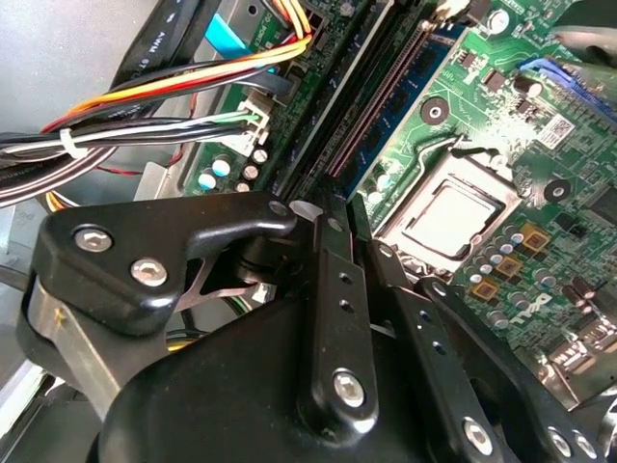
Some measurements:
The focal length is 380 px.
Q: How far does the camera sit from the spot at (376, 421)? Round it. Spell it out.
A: seven centimetres
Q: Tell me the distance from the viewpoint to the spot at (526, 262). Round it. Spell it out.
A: twenty centimetres
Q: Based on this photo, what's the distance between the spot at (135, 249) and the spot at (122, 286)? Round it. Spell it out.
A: one centimetre
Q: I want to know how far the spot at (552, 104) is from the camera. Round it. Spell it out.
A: sixteen centimetres
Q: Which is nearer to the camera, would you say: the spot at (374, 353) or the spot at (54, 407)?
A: the spot at (374, 353)
